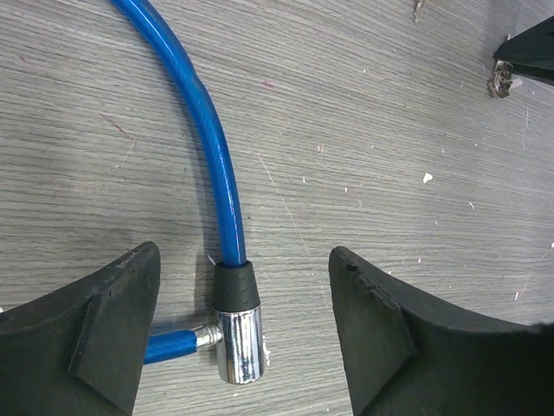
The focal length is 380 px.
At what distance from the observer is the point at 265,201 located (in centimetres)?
21.3

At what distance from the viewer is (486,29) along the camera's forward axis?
1.044 feet

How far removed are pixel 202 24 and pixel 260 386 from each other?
0.202 meters

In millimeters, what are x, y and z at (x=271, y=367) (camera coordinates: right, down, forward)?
(-4, 95, 223)

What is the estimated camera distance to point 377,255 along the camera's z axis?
267mm

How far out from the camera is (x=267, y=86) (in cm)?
20.8

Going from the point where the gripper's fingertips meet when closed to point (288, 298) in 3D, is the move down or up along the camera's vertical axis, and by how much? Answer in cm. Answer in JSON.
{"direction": "down", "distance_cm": 3.6}

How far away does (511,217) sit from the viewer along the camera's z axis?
36.1 cm

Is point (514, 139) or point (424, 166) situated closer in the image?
point (424, 166)

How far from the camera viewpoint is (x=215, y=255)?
198mm

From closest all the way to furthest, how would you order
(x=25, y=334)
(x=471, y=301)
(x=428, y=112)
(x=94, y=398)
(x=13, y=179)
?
(x=25, y=334)
(x=94, y=398)
(x=13, y=179)
(x=428, y=112)
(x=471, y=301)

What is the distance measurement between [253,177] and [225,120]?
0.111 ft

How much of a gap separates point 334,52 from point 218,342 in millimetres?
181

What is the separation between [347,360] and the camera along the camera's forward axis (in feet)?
0.404

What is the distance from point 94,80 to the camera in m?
0.159

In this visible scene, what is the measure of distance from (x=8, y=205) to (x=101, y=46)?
79 millimetres

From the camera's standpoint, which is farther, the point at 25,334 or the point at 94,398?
the point at 94,398

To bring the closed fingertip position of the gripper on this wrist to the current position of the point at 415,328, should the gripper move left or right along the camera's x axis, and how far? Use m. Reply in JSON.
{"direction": "right", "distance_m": 0.040}

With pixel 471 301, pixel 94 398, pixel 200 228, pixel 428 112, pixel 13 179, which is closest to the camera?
pixel 94 398

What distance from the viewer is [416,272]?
29.2cm

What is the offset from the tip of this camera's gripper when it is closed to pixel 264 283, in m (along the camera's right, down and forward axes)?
(0.006, 0.025, 0.068)

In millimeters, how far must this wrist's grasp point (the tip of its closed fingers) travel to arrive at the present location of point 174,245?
52

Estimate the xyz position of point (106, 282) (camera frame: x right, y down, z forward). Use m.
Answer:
(-0.047, 0.020, 0.099)

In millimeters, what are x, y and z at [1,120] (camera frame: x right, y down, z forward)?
(-111, -35, 141)

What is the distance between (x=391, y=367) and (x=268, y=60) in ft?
0.563

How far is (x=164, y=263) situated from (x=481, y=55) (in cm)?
30.1

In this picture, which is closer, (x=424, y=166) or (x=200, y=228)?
(x=200, y=228)
